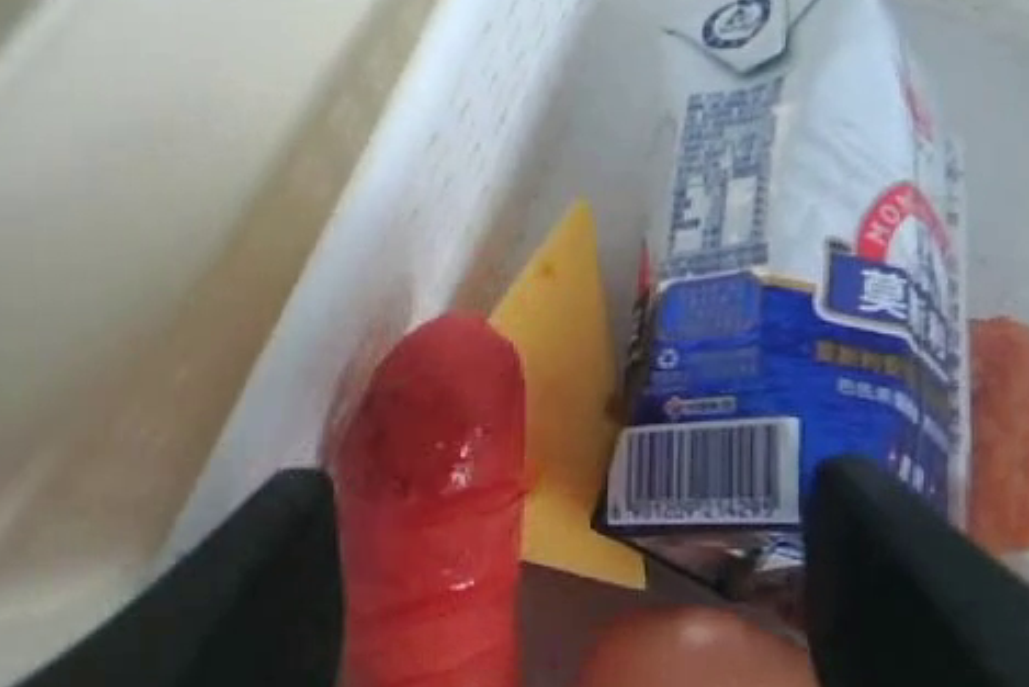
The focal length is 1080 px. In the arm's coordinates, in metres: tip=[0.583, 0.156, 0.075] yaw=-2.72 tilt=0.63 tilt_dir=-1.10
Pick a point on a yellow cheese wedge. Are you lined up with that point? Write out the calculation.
Yellow cheese wedge: at (573, 393)
Going straight down, the gripper lands at: (570, 544)
Offset right in the image ≈ 0.000 m
Offset up in the image ≈ 0.026 m
Image right, in the arm's axes = (cos(yaw), sin(yaw)) = (cos(-2.72), sin(-2.72)) = (-0.912, -0.409)
Image up, in the arm's axes = (-sin(yaw), cos(yaw)) = (0.409, -0.912)
Move = offset right × image right + offset up × image up = 0.000 × (-0.912, -0.409) + 0.026 × (0.409, -0.912) = (0.011, -0.024) m
Target = tip + move = (0.583, 0.156) + (0.011, -0.024) = (0.594, 0.132) m
Distance to move = √(0.011² + (-0.024)²) = 0.026 m
Lined up (within 0.02 m)? 0.026 ≥ 0.02, so no
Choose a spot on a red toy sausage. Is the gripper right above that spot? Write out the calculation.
Red toy sausage: at (435, 549)
Going straight down, the gripper lands at: (570, 544)
Offset right in the image ≈ -0.020 m
Offset up in the image ≈ 0.000 m
Image right, in the arm's axes = (cos(yaw), sin(yaw)) = (cos(-2.72), sin(-2.72)) = (-0.912, -0.409)
Image up, in the arm's axes = (-sin(yaw), cos(yaw)) = (0.409, -0.912)
Move = offset right × image right + offset up × image up = -0.020 × (-0.912, -0.409) + 0.000 × (0.409, -0.912) = (0.018, 0.008) m
Target = tip + move = (0.583, 0.156) + (0.018, 0.008) = (0.601, 0.164) m
Distance to move = √(0.018² + 0.008²) = 0.01970 m
Lined up (within 0.02 m)? 0.01970 < 0.02, so yes
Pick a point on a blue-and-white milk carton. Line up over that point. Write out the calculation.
Blue-and-white milk carton: at (804, 262)
Going straight down, the gripper lands at: (570, 544)
Offset right in the image ≈ 0.036 m
Offset up in the image ≈ 0.043 m
Image right, in the arm's axes = (cos(yaw), sin(yaw)) = (cos(-2.72), sin(-2.72)) = (-0.912, -0.409)
Image up, in the arm's axes = (-sin(yaw), cos(yaw)) = (0.409, -0.912)
Move = offset right × image right + offset up × image up = 0.036 × (-0.912, -0.409) + 0.043 × (0.409, -0.912) = (-0.015, -0.054) m
Target = tip + move = (0.583, 0.156) + (-0.015, -0.054) = (0.568, 0.102) m
Distance to move = √((-0.015)² + (-0.054)²) = 0.056 m
Lined up to begin with (within 0.02 m)? 0.056 ≥ 0.02, so no
